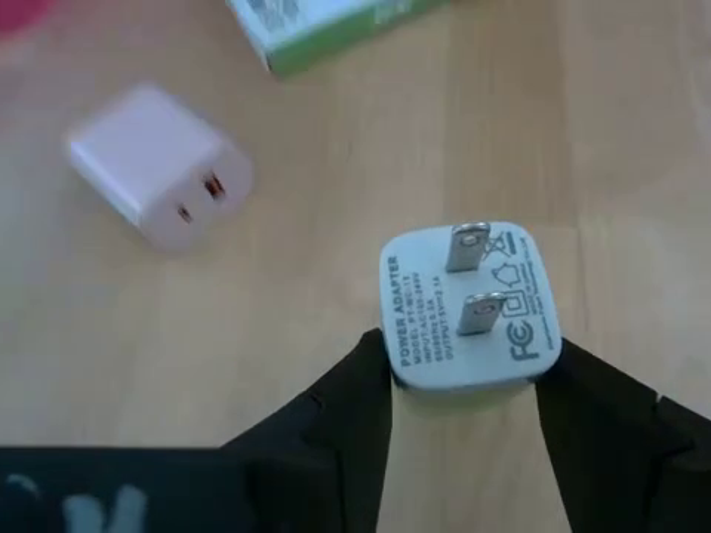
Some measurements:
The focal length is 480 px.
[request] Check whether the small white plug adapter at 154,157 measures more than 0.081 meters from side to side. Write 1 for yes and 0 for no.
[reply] 0
